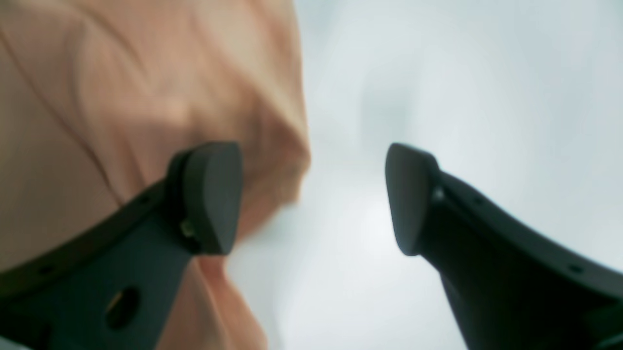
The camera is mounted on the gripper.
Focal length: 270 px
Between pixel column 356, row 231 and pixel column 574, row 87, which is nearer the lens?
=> pixel column 356, row 231
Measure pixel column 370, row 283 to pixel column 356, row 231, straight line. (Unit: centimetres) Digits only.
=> 4.5
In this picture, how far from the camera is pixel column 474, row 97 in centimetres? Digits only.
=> 22.5
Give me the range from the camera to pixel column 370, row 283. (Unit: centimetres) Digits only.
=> 21.4
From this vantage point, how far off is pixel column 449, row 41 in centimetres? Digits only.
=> 21.9
